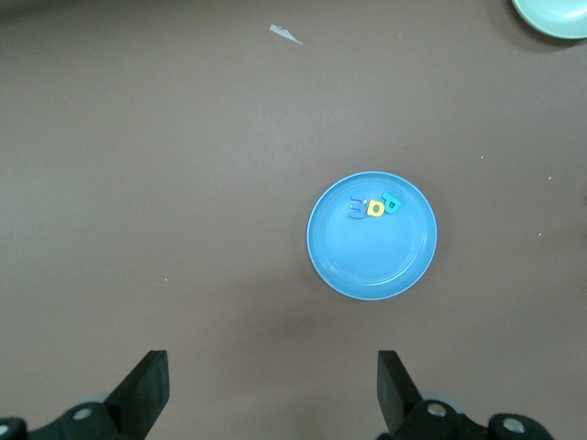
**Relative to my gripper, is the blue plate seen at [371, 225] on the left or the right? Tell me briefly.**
Easy: right.

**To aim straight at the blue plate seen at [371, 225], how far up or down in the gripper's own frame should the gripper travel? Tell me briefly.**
Target offset 26 mm up.

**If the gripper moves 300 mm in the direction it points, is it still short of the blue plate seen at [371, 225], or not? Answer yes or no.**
yes

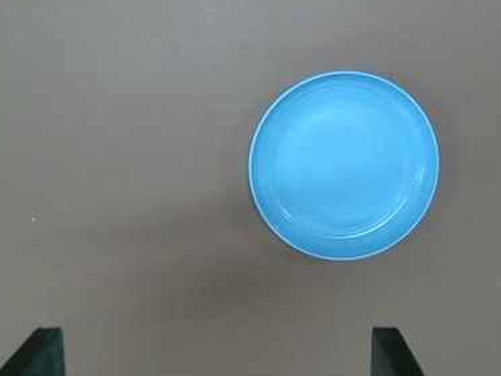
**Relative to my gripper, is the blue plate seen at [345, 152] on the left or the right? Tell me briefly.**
Easy: right.

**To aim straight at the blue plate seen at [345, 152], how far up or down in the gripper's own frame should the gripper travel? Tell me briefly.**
Target offset 16 mm up.

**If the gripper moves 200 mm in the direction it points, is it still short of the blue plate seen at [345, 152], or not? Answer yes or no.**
yes

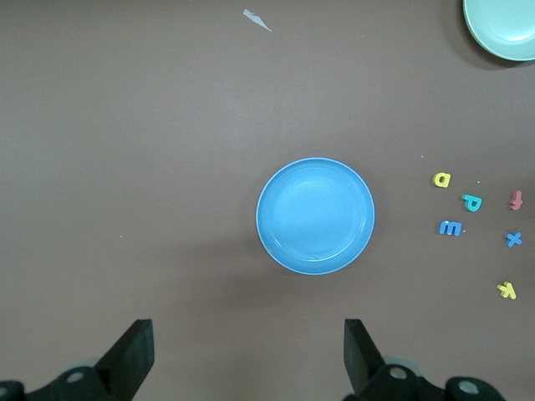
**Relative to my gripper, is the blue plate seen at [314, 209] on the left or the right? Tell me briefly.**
Easy: right.

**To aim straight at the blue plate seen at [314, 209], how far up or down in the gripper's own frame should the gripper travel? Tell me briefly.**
Target offset 19 mm up.

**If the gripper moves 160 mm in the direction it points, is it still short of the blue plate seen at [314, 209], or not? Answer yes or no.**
yes

